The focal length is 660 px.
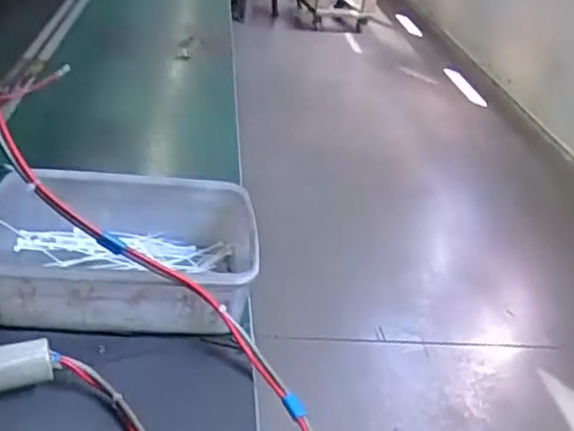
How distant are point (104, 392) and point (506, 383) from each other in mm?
1377

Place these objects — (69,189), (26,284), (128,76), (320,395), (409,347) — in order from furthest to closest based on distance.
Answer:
(409,347) > (320,395) > (128,76) > (69,189) > (26,284)

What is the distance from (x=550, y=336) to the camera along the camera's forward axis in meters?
1.823

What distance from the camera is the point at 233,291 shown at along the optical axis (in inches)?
20.20

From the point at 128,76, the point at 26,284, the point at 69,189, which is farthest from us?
the point at 128,76

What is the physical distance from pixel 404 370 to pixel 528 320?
1.586ft

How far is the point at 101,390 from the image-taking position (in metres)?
0.469

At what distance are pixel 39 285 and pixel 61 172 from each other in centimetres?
15.2

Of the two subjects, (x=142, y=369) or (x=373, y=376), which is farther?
(x=373, y=376)

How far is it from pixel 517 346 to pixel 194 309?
146.9 cm

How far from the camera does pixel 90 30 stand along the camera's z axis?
3.930 feet

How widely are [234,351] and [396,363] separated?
1191 mm

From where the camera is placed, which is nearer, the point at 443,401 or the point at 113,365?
the point at 113,365

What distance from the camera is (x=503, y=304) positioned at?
1969 millimetres

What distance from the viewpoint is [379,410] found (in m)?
1.481

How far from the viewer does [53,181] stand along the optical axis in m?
0.620

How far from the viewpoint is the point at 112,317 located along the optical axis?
0.520 meters

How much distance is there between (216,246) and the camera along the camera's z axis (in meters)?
0.647

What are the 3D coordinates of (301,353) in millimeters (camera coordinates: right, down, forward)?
(34, 325, 1559)

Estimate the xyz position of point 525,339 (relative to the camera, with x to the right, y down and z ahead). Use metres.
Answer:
(0.650, 0.339, 1.831)

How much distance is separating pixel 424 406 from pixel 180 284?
46.11 inches

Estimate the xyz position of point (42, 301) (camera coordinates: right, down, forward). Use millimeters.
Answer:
(-189, 67, 503)
